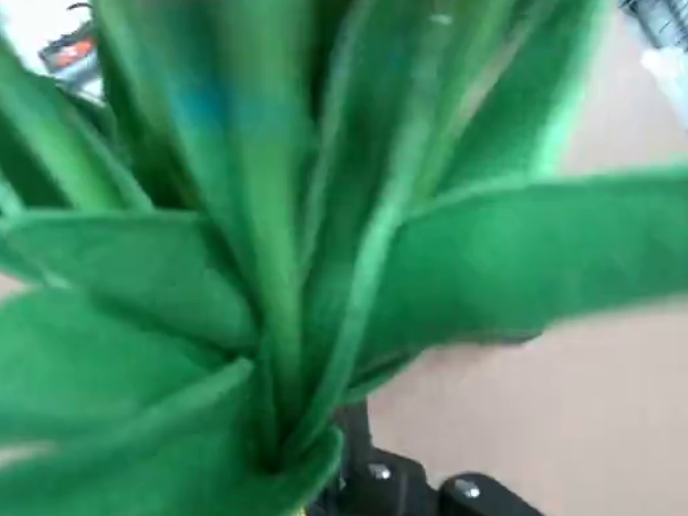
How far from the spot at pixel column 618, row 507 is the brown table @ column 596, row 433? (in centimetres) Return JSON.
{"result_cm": 9.6}

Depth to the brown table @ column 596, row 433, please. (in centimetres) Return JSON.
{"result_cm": 67.8}

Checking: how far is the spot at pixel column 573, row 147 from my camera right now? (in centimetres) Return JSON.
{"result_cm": 73.2}

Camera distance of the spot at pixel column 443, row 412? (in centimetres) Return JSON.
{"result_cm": 65.5}

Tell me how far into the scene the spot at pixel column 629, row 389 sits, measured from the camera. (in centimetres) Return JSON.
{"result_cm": 69.3}

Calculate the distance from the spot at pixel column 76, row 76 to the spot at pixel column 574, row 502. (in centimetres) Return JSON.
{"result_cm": 83.8}

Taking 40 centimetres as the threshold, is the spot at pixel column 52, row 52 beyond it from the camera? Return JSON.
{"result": true}

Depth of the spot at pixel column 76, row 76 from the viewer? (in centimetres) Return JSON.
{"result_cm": 63.8}

